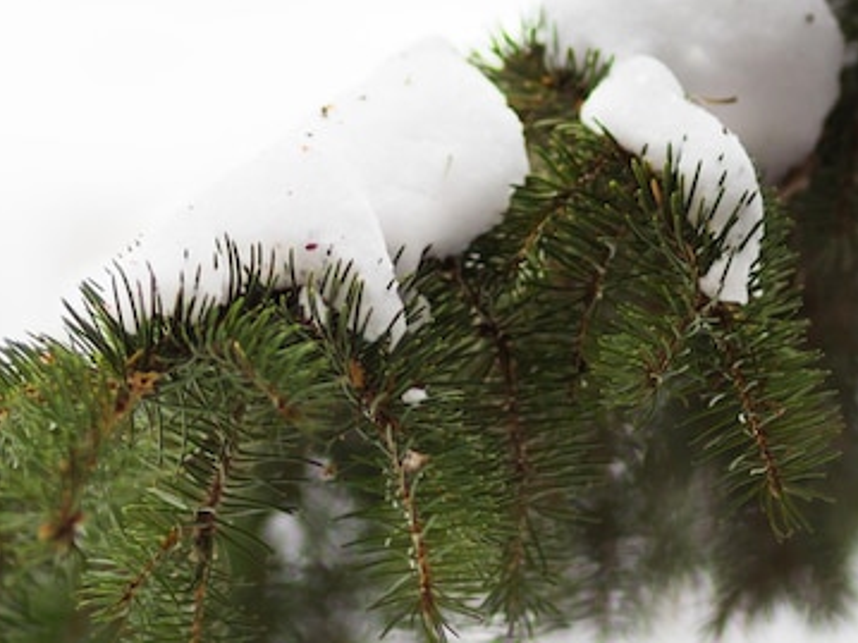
In this picture, how far from the camera is the snow cap near column 347, row 194?
a) 42.3 centimeters b) 63.7 centimeters c) 28.1 centimeters
Answer:
b)
